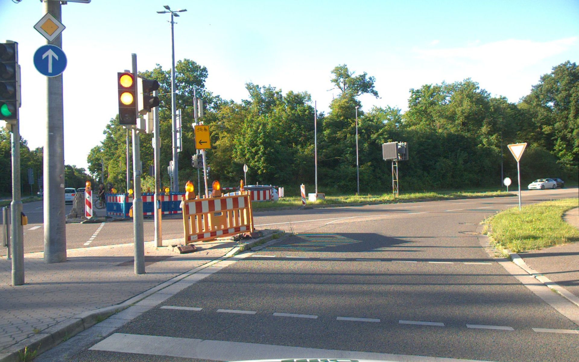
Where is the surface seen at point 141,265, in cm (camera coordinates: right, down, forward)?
(-250, 137, 798)

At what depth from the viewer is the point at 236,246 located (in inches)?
420

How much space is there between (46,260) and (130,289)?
4020mm

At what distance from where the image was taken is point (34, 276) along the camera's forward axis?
8.05 m

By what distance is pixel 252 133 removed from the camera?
2173 inches

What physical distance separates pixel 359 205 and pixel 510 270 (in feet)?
67.6

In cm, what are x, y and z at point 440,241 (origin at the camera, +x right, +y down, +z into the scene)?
(369, 152, 1231)

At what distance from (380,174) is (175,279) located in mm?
58170

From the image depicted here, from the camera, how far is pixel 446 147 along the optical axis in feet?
245

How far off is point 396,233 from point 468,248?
3.05m

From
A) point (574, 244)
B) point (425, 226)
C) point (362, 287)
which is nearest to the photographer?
point (362, 287)

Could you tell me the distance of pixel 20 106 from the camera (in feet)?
23.2

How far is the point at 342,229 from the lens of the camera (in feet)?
49.6

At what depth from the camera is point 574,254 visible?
9359mm

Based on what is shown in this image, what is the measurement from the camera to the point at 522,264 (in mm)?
8936

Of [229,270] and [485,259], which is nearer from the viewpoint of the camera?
[229,270]

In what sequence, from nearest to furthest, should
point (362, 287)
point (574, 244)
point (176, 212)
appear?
point (362, 287) < point (574, 244) < point (176, 212)

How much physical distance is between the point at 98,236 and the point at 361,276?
31.7 feet

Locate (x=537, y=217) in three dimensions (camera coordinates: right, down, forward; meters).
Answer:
(8.18, 1.26, 16.38)

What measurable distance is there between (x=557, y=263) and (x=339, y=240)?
16.5 feet

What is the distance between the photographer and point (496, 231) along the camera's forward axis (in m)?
13.4

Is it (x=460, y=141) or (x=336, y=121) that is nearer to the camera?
(x=336, y=121)
